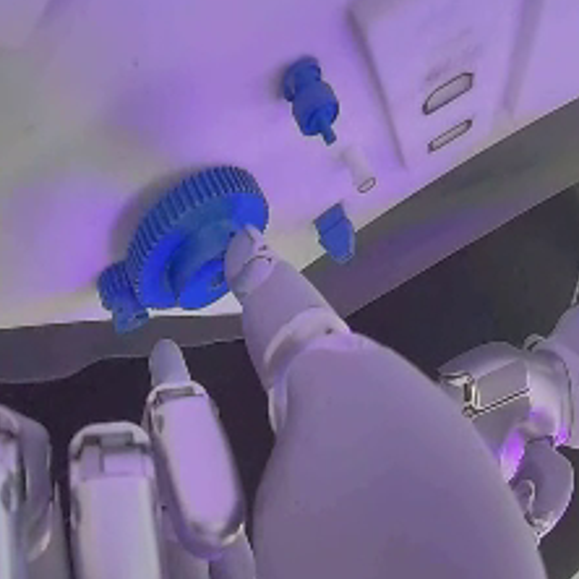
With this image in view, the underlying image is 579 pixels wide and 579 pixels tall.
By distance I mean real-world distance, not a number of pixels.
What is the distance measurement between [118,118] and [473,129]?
172 mm

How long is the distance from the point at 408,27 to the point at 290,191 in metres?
0.088

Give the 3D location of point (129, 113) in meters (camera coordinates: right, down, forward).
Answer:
(-0.043, -0.041, 0.089)

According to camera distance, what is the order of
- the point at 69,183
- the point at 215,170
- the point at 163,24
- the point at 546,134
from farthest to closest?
the point at 546,134
the point at 215,170
the point at 69,183
the point at 163,24

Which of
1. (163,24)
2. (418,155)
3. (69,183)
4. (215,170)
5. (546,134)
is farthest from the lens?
(546,134)

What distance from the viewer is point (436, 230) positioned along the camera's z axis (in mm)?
399

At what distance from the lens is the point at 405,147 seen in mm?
166

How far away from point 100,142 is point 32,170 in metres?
0.020

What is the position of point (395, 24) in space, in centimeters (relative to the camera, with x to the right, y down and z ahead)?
(3.1, -6.4, 9.5)

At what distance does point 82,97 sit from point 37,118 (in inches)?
0.46

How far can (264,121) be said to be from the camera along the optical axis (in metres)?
0.122

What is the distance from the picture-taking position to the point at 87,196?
10.4 centimetres

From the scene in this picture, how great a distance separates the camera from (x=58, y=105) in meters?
0.073

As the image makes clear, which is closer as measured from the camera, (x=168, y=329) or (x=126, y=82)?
(x=126, y=82)

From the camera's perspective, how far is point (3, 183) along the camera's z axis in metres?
0.078

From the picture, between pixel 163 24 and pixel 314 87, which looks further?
pixel 314 87

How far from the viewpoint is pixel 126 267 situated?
5.38 inches

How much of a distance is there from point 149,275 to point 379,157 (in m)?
0.124

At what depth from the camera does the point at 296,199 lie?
7.22 inches

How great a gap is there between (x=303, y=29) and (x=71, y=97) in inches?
2.47

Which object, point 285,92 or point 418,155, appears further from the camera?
point 418,155

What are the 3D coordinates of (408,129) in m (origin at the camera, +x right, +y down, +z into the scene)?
(0.052, -0.059, 0.152)

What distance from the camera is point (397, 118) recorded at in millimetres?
140
